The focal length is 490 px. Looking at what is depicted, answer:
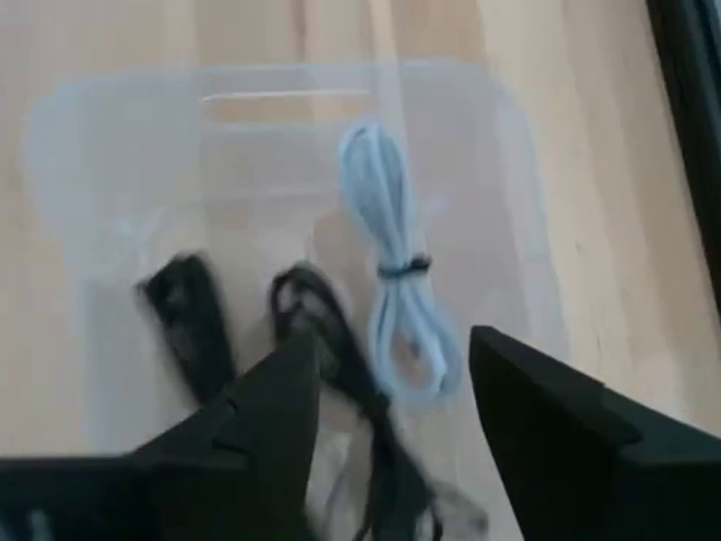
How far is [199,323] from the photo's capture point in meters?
0.168

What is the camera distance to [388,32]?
9.45 inches

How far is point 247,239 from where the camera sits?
209 millimetres

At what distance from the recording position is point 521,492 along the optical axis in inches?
3.28

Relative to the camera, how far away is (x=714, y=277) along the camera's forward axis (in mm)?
243

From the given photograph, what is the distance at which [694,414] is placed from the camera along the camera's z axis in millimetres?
227

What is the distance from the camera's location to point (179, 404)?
19.1 cm

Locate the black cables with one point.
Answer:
(325,338)

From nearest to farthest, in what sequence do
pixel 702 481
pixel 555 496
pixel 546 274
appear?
pixel 702 481, pixel 555 496, pixel 546 274

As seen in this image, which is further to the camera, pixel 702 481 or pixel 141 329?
pixel 141 329

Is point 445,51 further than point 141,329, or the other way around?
point 445,51

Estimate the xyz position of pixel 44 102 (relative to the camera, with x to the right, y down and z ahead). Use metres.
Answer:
(-0.136, -0.072, 0.205)

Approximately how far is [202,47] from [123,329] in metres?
0.132

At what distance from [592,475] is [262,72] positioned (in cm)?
21.5

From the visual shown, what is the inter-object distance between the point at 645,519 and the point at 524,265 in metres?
0.182

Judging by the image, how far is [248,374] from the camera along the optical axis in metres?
0.080

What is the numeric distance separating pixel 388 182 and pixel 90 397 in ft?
0.464

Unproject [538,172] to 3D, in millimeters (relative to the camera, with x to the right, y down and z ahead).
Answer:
(88, -49, 239)
